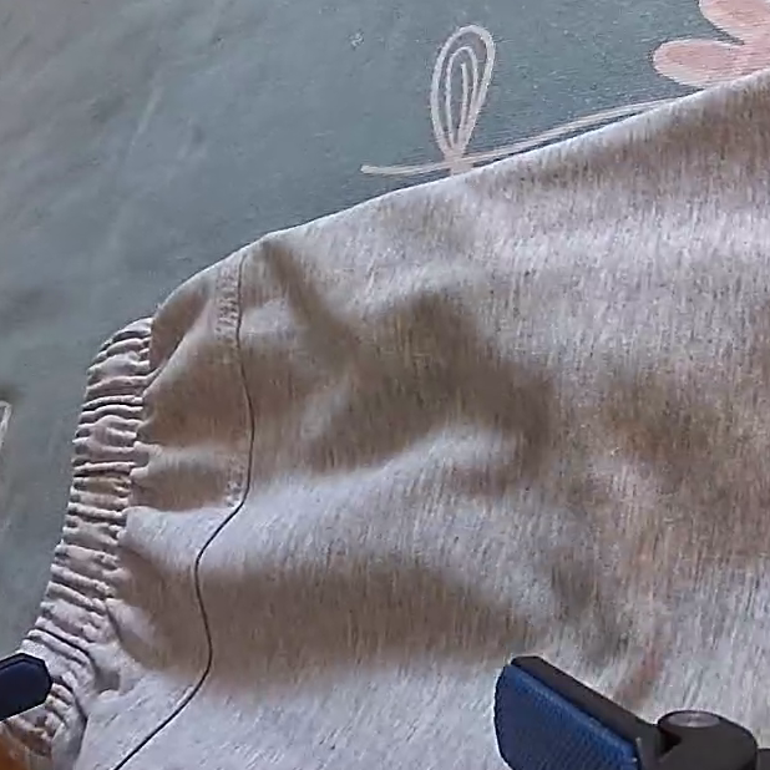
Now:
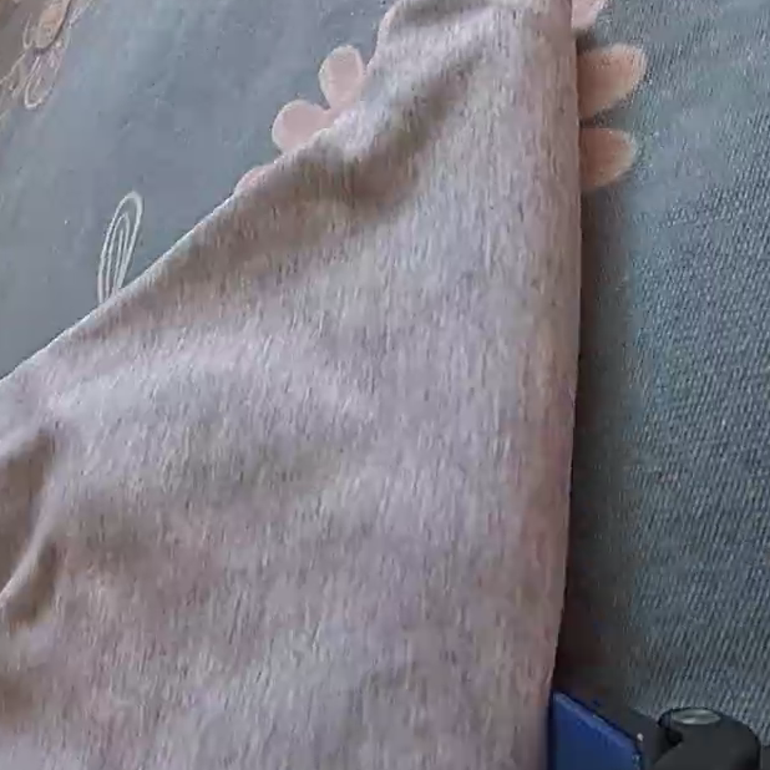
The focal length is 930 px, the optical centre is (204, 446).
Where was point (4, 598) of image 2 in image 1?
[423, 466]
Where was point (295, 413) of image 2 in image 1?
out of view
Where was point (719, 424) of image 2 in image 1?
out of view
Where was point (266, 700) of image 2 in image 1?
out of view
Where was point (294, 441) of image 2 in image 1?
out of view
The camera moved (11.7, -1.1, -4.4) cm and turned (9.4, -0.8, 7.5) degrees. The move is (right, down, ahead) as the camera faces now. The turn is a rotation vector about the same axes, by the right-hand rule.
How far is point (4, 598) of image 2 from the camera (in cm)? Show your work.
Same point in image 1: (423, 466)
Lens distortion: small
With the camera's turn undone = (423, 466) rotated by (-9.4, 0.8, -7.5) degrees = (451, 590)
Parallax in x = 451 - 4 = 447 px
Pixels from centre = 451 - 204 = 247 px
Depth = (focal length * move right - pixels from centre * move ahead) / parallax = (930 * 11.7 - 247 * (-4.4)) / 447 = (10881 - (-1086.8)) / 447 = 11967.8 / 447 = 26.8 cm
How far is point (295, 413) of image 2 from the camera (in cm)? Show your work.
Same point in image 1: out of view, so can't triangulate
Estimated depth ≈ 19.0 cm
